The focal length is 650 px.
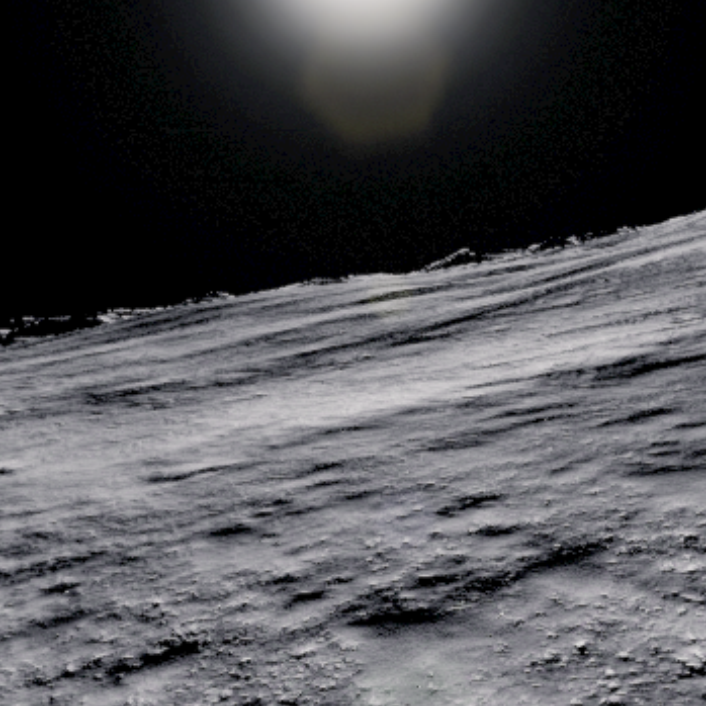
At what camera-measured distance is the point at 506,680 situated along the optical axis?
178 inches

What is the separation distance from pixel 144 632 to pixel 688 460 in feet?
22.4

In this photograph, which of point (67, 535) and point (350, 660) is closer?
point (350, 660)

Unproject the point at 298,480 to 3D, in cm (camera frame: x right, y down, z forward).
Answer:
(-93, 229, 1137)

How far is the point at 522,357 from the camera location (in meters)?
19.4

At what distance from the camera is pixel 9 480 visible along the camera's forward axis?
56.3ft

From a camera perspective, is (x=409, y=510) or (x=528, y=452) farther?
(x=528, y=452)

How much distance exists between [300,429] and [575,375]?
6814 mm

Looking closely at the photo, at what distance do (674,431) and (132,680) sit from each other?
781 centimetres

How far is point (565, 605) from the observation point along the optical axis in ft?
17.5

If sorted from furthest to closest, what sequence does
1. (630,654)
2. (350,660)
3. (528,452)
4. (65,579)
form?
1. (528,452)
2. (65,579)
3. (350,660)
4. (630,654)

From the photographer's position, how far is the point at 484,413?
527 inches

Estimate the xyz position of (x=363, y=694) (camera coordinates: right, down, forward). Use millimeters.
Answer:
(85, 2636, 4811)

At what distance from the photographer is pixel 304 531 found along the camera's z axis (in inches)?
344

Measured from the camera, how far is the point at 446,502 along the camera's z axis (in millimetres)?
8568

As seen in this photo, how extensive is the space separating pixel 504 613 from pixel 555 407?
302 inches

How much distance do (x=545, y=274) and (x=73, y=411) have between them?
134ft

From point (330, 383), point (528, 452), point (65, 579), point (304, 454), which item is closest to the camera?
point (65, 579)

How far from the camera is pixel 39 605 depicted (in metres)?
8.25

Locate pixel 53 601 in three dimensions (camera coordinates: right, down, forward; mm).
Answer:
(-3759, 3178, 8273)

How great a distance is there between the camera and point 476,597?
19.2ft

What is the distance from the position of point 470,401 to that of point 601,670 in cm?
1065
